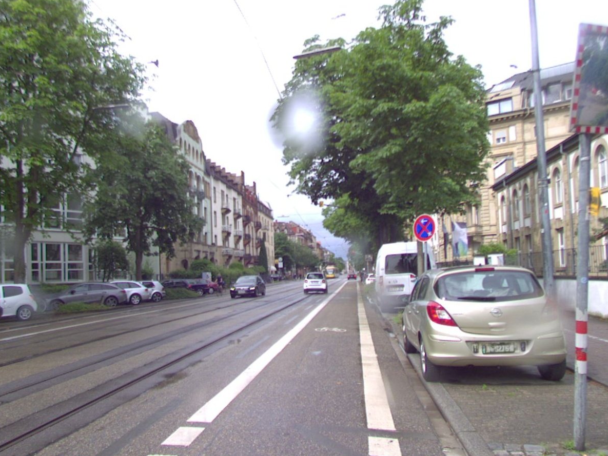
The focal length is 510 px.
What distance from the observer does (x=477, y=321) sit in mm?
6371

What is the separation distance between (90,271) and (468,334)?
1621 inches

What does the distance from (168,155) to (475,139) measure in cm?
2365

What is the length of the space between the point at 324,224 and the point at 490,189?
20578 mm

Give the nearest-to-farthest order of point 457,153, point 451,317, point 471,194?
point 451,317 → point 457,153 → point 471,194

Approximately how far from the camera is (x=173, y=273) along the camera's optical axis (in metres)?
52.2

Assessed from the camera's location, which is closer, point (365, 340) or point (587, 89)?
point (587, 89)

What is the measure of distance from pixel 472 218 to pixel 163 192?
3356cm

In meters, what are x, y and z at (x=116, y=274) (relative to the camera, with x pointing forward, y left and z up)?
(40.16, 15.25, -3.65)

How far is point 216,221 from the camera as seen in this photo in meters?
76.0

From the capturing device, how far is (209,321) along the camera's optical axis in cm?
1562

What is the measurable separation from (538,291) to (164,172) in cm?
2913

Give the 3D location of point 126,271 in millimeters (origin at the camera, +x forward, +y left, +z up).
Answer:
(41380, 14803, -3492)

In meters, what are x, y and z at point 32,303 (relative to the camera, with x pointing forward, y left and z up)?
(19.08, 10.68, -2.87)

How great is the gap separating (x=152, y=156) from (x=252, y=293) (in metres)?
11.1

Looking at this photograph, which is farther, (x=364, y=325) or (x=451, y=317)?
(x=364, y=325)

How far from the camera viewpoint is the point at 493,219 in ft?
176

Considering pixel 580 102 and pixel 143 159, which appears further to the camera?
pixel 143 159

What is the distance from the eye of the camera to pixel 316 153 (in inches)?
1391

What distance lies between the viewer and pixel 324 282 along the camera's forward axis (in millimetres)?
36175

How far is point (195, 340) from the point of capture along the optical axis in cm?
1076

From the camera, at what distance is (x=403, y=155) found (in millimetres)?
15357

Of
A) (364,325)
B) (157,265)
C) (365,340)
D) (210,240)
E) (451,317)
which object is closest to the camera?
(451,317)
